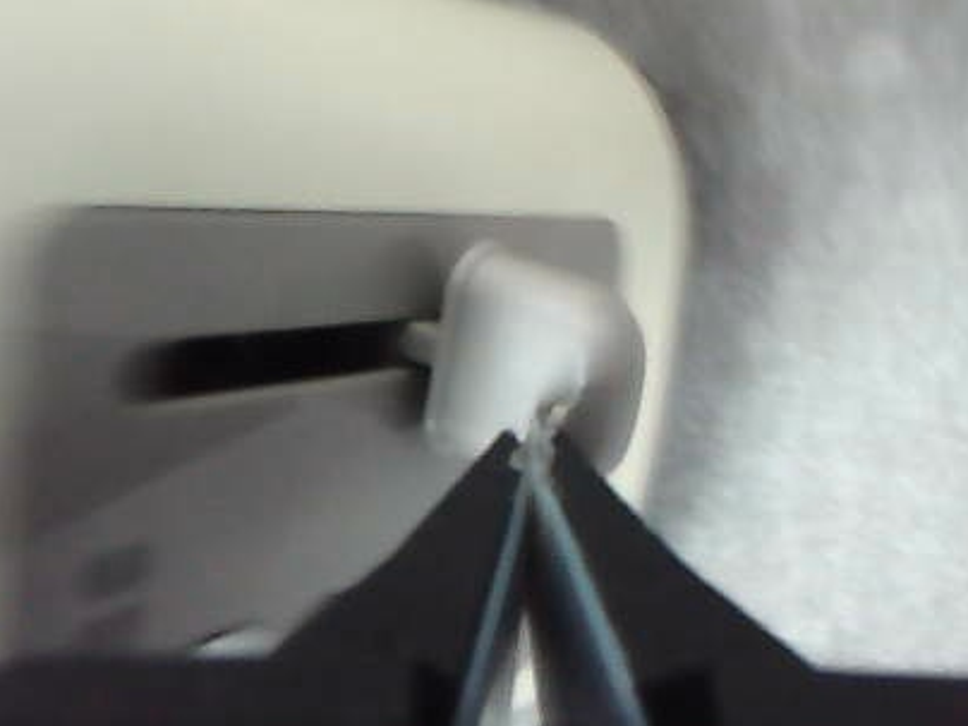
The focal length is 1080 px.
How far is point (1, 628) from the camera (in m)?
0.106
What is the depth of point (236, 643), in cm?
13.1
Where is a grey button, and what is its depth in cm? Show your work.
Location: (528, 351)
Opposite edges: (403, 349), (640, 353)
Size in pixels = sqrt((640 - 403)**2 + (353 - 349)**2) = 237 px
Actual size ~ 3.2 cm
Distance = focal length * actual size / size in pixels = 1080 * 3.2 / 237 = 14.6 cm
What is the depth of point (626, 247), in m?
0.186
